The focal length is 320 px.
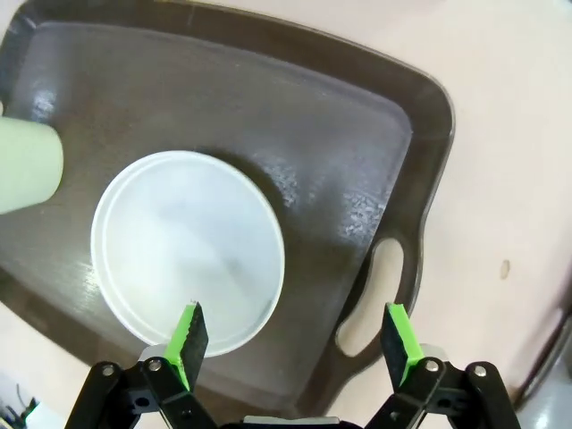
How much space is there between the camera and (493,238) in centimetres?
20.6

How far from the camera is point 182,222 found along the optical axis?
202 mm

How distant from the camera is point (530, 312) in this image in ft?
0.69

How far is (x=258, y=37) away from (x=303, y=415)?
0.901ft

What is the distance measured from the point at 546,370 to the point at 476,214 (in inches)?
7.36

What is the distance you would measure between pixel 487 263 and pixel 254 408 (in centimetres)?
21.7

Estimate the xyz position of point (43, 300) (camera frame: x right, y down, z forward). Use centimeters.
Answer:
(-23.1, 7.7, 24.1)

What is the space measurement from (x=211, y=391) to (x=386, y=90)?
261mm

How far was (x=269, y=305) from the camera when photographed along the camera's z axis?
167mm

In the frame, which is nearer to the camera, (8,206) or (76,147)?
(8,206)

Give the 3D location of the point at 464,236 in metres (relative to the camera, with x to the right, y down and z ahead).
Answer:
(0.126, 0.012, 0.208)

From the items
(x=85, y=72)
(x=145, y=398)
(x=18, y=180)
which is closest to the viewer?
(x=145, y=398)

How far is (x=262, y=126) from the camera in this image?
0.662ft

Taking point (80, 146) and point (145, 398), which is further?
point (80, 146)

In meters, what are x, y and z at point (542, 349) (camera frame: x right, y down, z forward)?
(0.237, 0.120, 0.215)

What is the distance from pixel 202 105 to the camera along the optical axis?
0.666 ft

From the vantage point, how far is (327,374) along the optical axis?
216 millimetres

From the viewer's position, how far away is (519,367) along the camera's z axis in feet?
0.72

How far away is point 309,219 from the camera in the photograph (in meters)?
0.21

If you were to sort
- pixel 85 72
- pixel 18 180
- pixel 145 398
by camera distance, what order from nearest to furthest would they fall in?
pixel 145 398 < pixel 18 180 < pixel 85 72

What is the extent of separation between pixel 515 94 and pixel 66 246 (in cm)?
37.5

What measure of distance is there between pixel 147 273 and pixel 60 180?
0.12 meters
